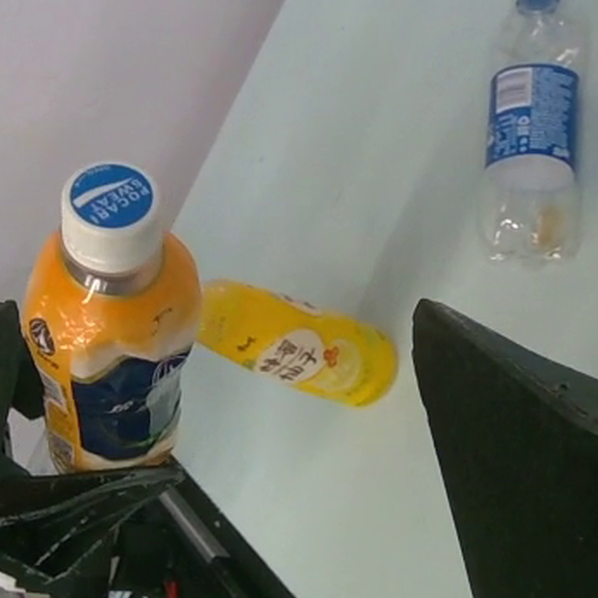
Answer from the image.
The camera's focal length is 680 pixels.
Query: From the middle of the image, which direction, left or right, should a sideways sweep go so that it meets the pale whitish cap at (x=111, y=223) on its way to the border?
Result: Left.
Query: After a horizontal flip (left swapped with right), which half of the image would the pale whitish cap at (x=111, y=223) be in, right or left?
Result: Right.
